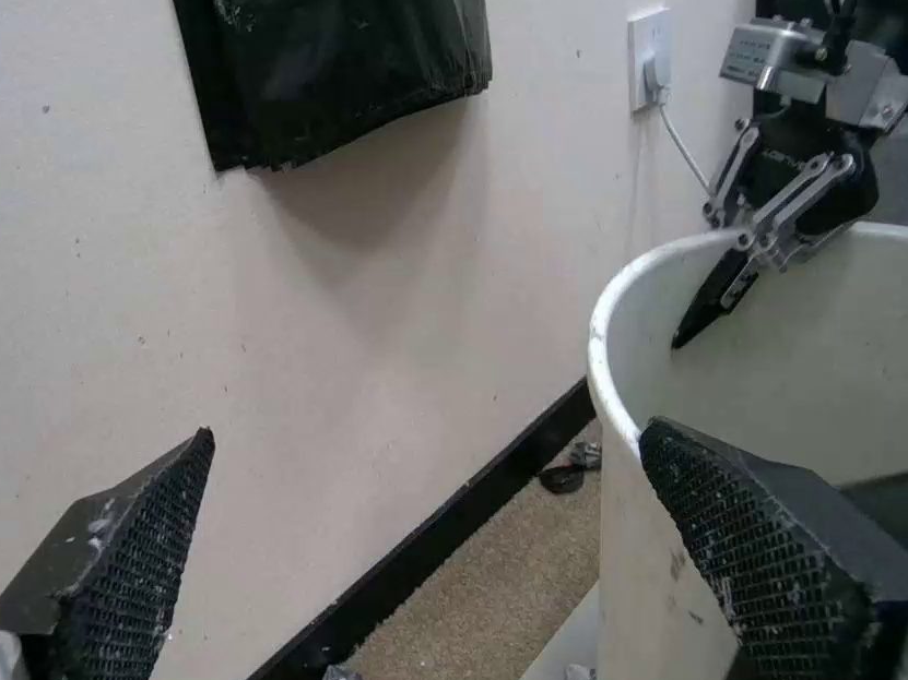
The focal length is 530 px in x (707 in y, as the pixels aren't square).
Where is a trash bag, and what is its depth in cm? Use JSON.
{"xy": [296, 74], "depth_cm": 41.0}
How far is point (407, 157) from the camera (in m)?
0.54
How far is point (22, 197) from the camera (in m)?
0.36
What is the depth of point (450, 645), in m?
0.57
